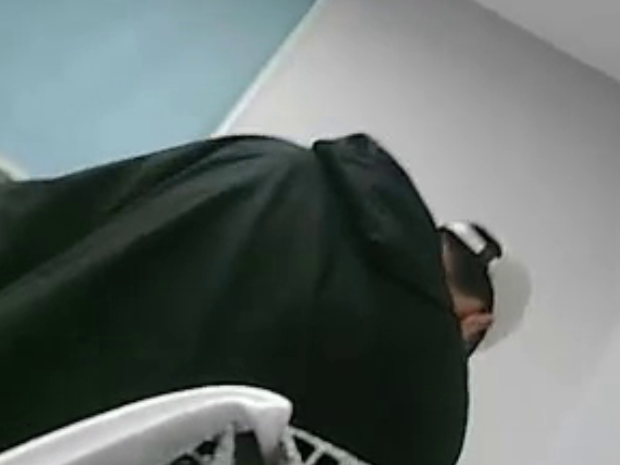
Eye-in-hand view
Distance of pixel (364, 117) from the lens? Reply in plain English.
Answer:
The distance between the lens and pixel (364, 117) is 2.28 metres.
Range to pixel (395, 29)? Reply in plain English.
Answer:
The camera sees pixel (395, 29) at a depth of 2.37 metres.
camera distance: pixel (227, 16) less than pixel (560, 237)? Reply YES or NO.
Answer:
NO
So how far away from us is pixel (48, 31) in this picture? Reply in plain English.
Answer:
Pixel (48, 31) lies at roughly 2.42 metres from the camera.
